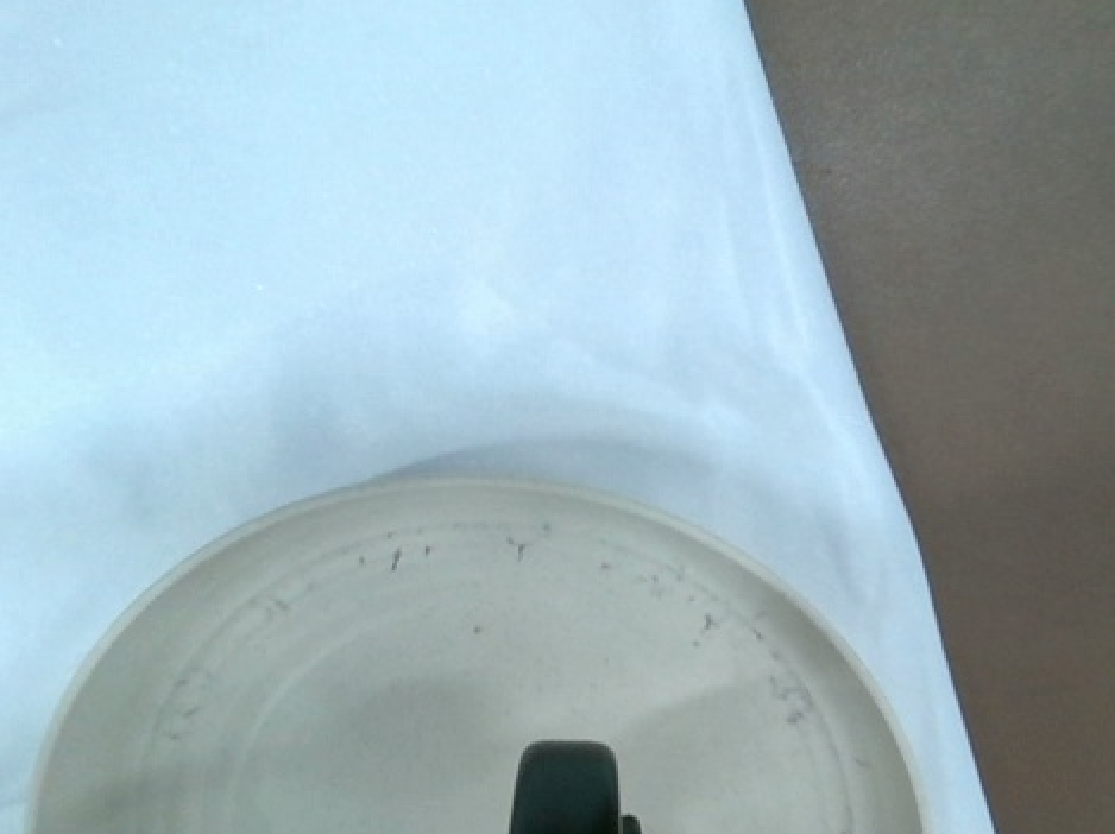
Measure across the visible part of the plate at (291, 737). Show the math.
Physical size ≈ 20.7 cm
Edges: (40, 765), (876, 692)
Size in the image = √((876 - 40)² + (765 - 692)²) = 839 px
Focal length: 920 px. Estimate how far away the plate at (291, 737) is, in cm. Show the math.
Distance = focal length · physical size / size in the image = 920 · 20.7 / 839 = 22.7 cm
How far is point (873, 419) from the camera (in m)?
0.237
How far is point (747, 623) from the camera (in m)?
0.234
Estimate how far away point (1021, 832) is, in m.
0.268
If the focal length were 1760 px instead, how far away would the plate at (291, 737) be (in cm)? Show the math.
Distance = focal length · physical size / size in the image = 1760 · 20.7 / 839 = 43.4 cm
